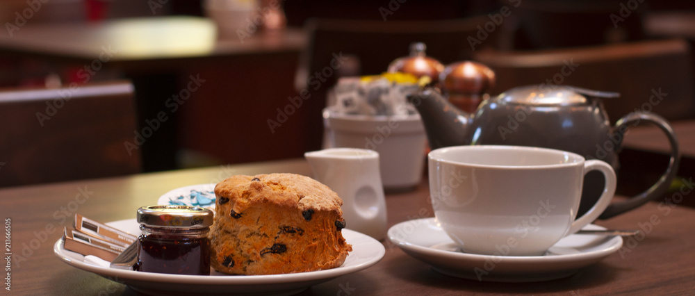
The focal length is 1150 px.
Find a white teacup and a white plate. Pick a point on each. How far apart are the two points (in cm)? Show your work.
White teacup: pixel (512, 196), depth ≈ 79.2 cm
White plate: pixel (500, 266), depth ≈ 78.1 cm
Gap across the image ≈ 4.8 cm
Depth gap = 79.2 − 78.1 = 1.1 cm
Total distance = √(gap across the image² + depth gap²) = √(4.8² + 1.1²) = 4.9 cm
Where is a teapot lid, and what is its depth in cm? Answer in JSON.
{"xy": [552, 94], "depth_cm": 93.6}
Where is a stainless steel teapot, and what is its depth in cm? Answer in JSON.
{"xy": [545, 129], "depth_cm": 92.2}
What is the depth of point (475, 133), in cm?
95.3
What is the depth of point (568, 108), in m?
0.93
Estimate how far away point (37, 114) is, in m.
1.20
